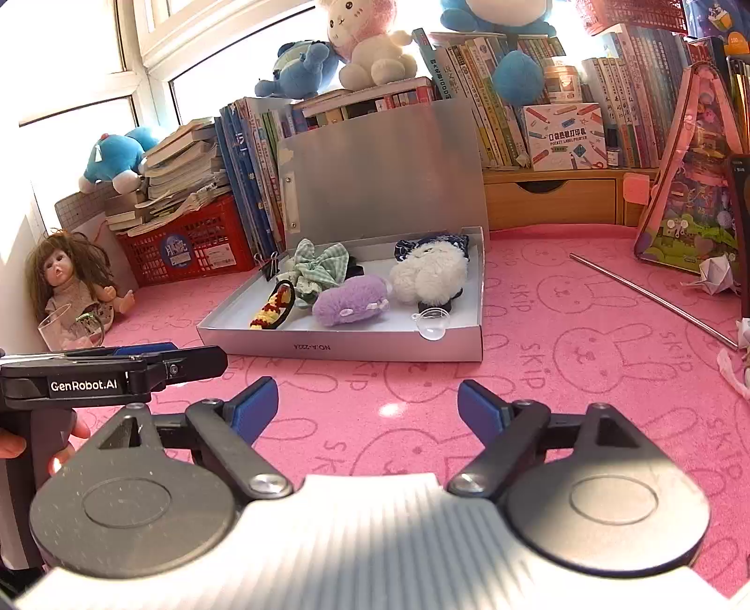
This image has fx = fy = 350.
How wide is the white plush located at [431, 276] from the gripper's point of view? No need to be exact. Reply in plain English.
The real width of the white plush located at [431, 276] is roughly 8 centimetres.
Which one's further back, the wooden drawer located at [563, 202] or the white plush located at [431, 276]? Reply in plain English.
Comparing the wooden drawer located at [563, 202] with the white plush located at [431, 276], the object at greater depth is the wooden drawer.
